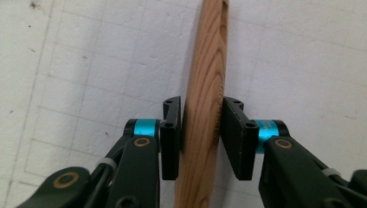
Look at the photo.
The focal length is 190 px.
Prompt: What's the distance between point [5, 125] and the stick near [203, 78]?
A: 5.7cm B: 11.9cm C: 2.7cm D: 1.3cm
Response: B: 11.9cm

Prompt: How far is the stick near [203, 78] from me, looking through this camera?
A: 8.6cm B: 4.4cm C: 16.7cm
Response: A: 8.6cm

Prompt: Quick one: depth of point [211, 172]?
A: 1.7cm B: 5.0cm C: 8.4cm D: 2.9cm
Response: C: 8.4cm

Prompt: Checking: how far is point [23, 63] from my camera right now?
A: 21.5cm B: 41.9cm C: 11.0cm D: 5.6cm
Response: C: 11.0cm

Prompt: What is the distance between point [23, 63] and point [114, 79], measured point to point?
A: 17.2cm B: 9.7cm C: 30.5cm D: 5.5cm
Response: D: 5.5cm

